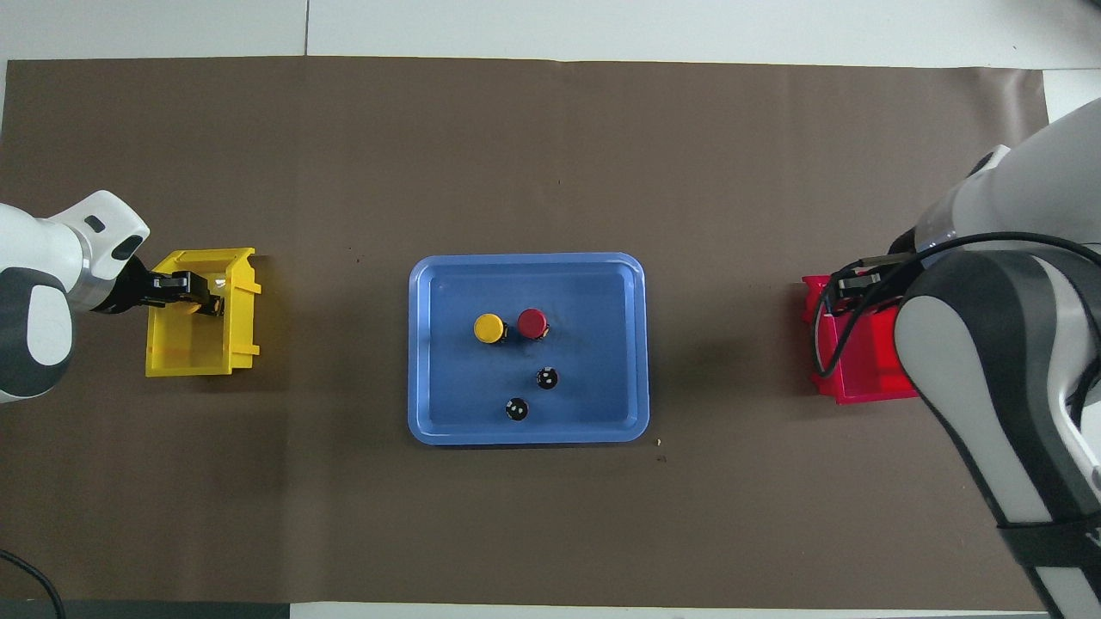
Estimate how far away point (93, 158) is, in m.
0.89
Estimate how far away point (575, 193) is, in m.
0.88
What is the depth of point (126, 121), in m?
0.89
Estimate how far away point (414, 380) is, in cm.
83.9
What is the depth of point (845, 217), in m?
0.87
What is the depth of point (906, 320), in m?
0.36
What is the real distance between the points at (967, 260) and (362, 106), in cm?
80.8
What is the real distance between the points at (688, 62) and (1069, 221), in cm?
64.2
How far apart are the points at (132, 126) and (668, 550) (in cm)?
100.5
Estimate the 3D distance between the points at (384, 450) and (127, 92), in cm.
67.7
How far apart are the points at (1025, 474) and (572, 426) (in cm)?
56.3
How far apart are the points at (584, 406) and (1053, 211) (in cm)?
58.2
